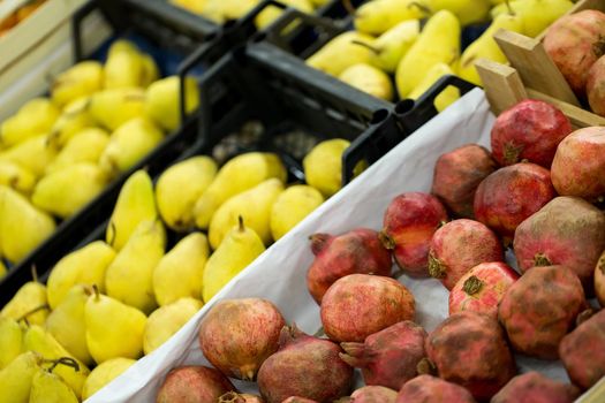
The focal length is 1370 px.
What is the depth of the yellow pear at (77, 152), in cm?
191.4
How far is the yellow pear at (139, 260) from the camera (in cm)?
158.9
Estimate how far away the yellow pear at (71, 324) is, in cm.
154.0
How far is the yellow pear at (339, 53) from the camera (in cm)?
176.8
